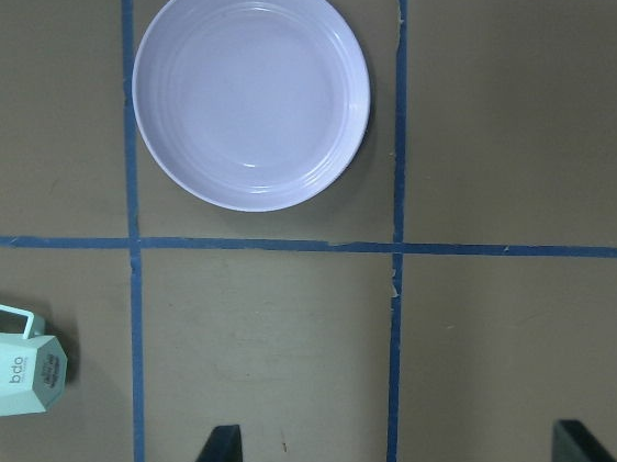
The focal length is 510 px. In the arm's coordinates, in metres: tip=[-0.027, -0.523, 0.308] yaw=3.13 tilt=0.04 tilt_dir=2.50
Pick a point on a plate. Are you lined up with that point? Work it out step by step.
Plate: at (253, 91)
Where the gripper would land: (357, 270)
Offset right in the image ≈ -0.091 m
Offset up in the image ≈ 0.163 m
Image right, in the arm's axes = (cos(yaw), sin(yaw)) = (cos(3.13), sin(3.13)) = (-1.000, 0.012)
Image up, in the arm's axes = (-sin(yaw), cos(yaw)) = (-0.012, -1.000)
Move = offset right × image right + offset up × image up = -0.091 × (-1.000, 0.012) + 0.163 × (-0.012, -1.000) = (0.089, -0.164) m
Goal = tip + move = (-0.027, -0.523) + (0.089, -0.164) = (0.062, -0.687) m
Distance to move = √(0.089² + (-0.164)²) = 0.187 m
Lined up (within 0.02 m)? 0.187 ≥ 0.02, so no
